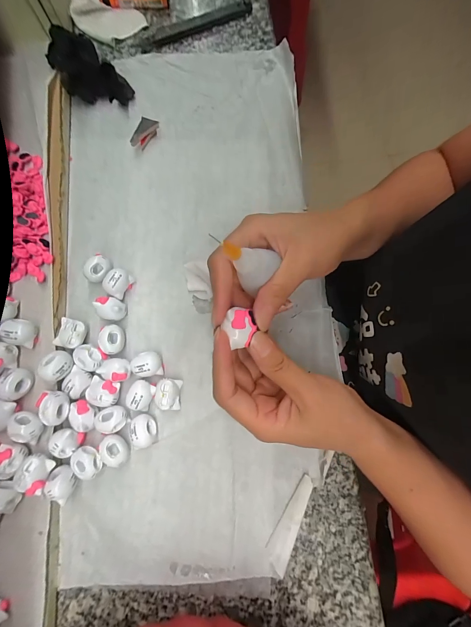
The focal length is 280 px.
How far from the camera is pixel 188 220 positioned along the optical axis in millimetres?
275

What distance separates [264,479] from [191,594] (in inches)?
3.97

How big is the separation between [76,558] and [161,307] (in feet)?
0.686

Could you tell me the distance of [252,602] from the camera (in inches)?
8.68

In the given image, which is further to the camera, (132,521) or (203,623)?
(132,521)

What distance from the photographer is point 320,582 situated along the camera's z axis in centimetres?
22.4

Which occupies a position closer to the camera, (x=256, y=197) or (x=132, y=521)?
(x=132, y=521)

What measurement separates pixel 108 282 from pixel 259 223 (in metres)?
0.145

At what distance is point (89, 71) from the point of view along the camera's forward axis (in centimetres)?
29.0

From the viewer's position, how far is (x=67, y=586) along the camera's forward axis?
0.710 ft

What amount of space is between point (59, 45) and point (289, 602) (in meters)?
0.545

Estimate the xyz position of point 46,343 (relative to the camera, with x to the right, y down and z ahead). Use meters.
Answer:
(-0.159, 0.025, 0.240)

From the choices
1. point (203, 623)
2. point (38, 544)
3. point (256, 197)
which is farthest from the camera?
point (256, 197)

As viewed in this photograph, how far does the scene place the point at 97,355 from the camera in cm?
24.0

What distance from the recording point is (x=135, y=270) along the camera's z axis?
26.9 centimetres

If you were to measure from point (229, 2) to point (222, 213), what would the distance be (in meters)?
0.283

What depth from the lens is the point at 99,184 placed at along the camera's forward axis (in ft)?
0.944

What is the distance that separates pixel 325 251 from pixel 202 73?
0.912 feet

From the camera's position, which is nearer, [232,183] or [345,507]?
[345,507]

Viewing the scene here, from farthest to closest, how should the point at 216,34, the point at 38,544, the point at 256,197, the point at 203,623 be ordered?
the point at 216,34, the point at 256,197, the point at 38,544, the point at 203,623

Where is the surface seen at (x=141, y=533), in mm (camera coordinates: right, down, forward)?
(-74, 174, 224)

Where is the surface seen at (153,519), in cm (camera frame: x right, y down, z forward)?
(-6.5, 16.4, 22.6)

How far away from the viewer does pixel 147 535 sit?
22.3cm
